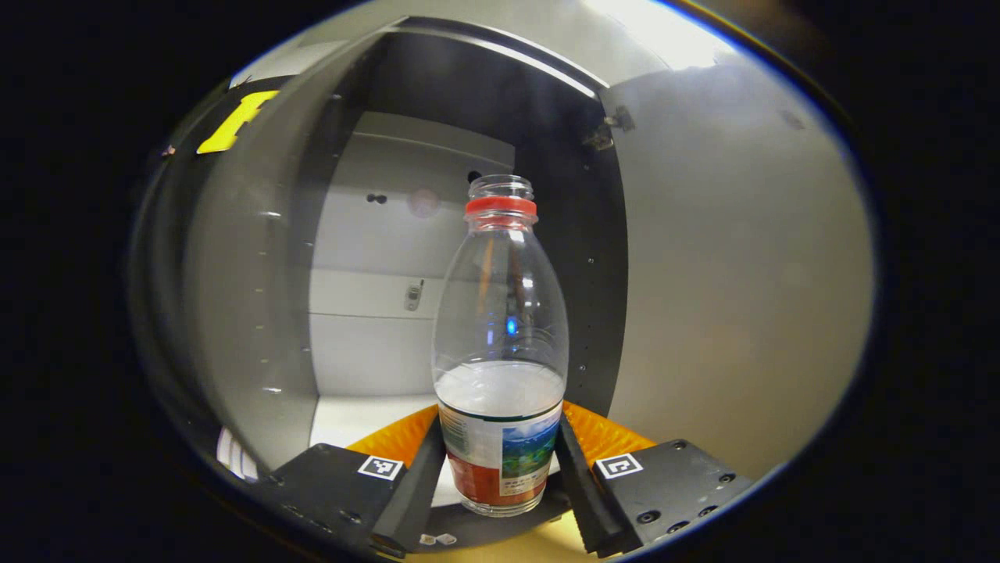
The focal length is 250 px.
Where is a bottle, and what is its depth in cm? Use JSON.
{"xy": [501, 331], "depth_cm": 9.2}
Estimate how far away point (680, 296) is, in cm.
19.5
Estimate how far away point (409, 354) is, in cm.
39.2
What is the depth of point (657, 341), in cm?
21.1
